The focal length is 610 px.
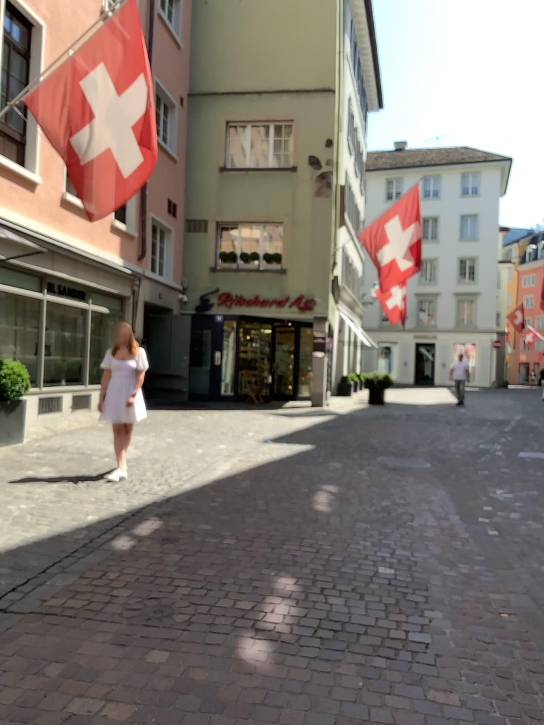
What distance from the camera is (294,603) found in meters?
3.34

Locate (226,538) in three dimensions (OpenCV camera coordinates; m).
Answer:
(-0.34, 1.31, 4.47)

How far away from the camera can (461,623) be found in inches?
126

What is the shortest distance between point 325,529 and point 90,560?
5.91 ft

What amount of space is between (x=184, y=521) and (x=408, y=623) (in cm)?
220

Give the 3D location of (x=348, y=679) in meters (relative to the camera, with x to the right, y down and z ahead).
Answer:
(0.32, 1.34, 2.55)

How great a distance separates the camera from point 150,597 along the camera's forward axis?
3.35 metres

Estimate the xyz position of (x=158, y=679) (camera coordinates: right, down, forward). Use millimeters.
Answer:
(-471, 1314, 2498)

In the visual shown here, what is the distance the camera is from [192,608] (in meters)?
3.21

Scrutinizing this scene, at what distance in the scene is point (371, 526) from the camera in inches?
192

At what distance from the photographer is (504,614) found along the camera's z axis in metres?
3.37

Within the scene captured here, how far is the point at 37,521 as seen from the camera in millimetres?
4664

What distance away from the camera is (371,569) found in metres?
3.94

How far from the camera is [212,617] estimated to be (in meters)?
3.11
